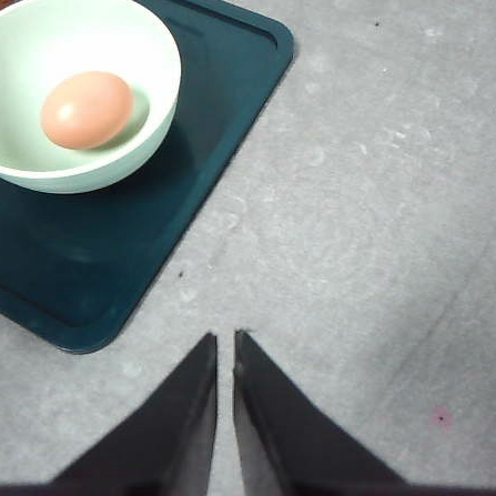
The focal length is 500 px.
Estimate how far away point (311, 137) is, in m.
0.33
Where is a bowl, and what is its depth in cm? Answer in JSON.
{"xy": [4, 85], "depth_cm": 31.2}
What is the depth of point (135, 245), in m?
0.30
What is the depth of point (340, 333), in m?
0.28
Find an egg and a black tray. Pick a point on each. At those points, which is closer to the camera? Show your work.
Egg: pixel (87, 109), depth ≈ 29.0 cm
Black tray: pixel (182, 140), depth ≈ 33.1 cm
Depths: 29.0 < 33.1
Answer: egg
